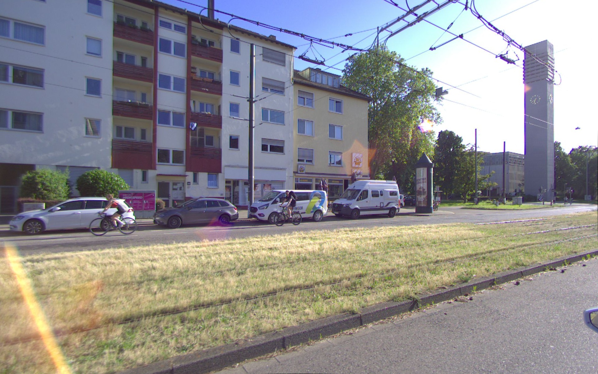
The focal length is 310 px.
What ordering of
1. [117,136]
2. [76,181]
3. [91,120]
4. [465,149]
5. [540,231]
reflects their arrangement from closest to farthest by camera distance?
[540,231]
[76,181]
[91,120]
[117,136]
[465,149]

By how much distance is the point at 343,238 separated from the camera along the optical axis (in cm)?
846

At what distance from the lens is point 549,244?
8.13 m

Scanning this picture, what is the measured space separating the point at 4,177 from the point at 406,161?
172 ft

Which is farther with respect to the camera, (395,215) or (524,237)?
(395,215)

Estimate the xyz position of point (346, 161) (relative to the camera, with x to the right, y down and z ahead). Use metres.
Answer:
(5.19, -2.98, 34.89)

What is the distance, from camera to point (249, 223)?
1759 cm

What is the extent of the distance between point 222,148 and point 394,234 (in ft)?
65.7

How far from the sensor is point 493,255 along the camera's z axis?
658 centimetres

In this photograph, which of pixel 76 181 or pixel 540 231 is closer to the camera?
pixel 540 231

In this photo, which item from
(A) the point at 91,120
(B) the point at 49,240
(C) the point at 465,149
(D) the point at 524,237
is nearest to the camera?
(D) the point at 524,237

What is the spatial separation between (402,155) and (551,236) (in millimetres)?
46183

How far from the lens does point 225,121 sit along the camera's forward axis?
2665 cm

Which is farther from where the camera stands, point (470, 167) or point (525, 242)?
point (470, 167)

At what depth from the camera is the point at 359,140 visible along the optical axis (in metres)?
36.0

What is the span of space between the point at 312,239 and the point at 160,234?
6403 mm

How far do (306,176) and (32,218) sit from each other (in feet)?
82.1

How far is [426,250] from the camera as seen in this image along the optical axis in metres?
6.96

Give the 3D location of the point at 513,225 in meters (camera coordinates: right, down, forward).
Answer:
(9.23, 1.50, 13.33)

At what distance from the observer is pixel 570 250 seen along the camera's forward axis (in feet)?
24.3

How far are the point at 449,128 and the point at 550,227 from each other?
213 feet

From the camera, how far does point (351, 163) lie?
3494 cm

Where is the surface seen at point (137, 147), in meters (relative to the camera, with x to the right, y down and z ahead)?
(-12.26, -3.01, 22.96)
